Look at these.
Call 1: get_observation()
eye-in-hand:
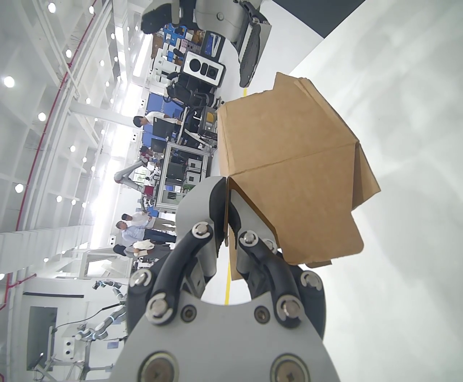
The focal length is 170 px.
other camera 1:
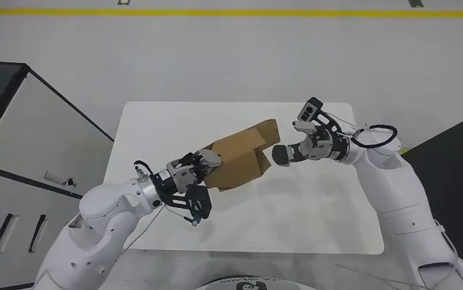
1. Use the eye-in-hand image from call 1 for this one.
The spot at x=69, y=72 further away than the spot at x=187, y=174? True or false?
True
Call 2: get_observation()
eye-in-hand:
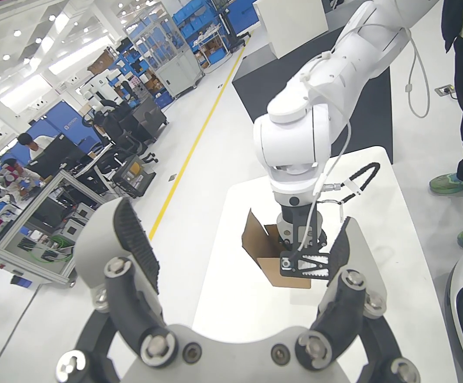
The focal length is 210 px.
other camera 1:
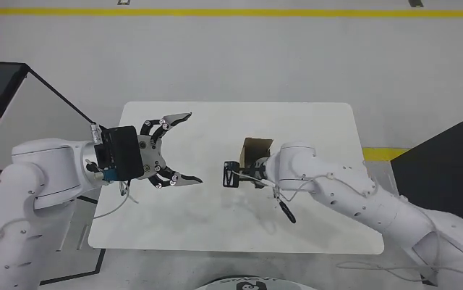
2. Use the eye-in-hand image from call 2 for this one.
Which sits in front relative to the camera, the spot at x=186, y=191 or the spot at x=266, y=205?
The spot at x=266, y=205
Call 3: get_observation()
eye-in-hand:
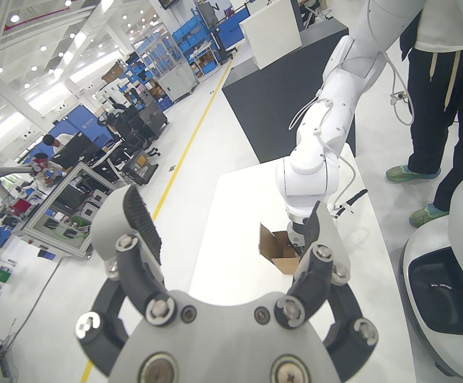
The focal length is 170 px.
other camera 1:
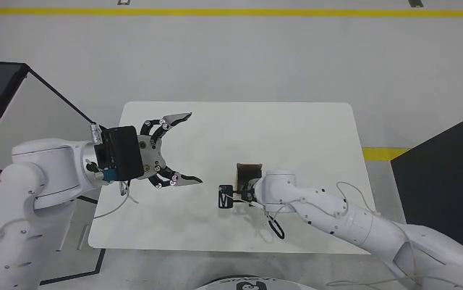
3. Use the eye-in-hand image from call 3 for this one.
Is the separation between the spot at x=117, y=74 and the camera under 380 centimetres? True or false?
False
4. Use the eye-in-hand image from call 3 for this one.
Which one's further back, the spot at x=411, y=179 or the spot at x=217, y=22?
The spot at x=217, y=22
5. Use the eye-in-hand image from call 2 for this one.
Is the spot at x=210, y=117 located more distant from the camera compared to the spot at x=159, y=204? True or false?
True
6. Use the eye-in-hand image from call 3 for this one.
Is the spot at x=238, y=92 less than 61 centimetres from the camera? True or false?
False
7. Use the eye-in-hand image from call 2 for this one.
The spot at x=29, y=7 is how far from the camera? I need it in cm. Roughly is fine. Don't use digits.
Five hundred forty-six centimetres
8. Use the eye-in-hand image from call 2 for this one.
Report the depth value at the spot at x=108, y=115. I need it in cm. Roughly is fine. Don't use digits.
Three hundred twenty-four centimetres
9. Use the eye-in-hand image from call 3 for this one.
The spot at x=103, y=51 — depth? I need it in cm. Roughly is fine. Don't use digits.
Six hundred fifty-nine centimetres
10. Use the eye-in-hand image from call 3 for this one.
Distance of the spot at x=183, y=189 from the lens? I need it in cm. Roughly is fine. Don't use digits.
Two hundred thirty-two centimetres
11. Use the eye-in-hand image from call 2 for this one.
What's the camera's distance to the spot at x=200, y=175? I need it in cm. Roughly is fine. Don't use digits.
Two hundred fifty-six centimetres
